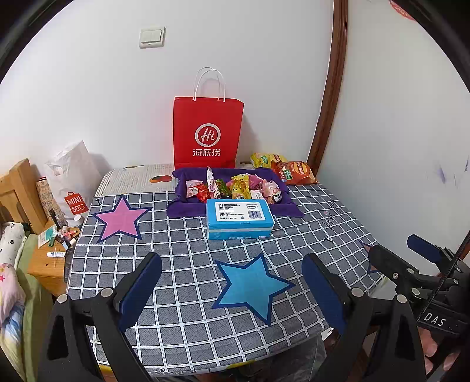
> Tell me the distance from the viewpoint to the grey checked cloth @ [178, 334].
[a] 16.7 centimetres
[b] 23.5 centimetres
[b]
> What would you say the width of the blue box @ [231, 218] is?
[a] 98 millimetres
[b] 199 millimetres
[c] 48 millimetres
[a]
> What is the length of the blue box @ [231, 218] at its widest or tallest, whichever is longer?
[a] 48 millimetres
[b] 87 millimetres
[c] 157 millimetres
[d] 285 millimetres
[c]
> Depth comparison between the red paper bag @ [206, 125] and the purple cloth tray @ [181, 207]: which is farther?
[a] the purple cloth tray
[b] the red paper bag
[b]
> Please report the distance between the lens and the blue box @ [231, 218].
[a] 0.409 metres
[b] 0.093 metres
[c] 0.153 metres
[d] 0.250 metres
[a]
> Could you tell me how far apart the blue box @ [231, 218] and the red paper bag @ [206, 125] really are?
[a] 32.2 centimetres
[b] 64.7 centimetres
[a]
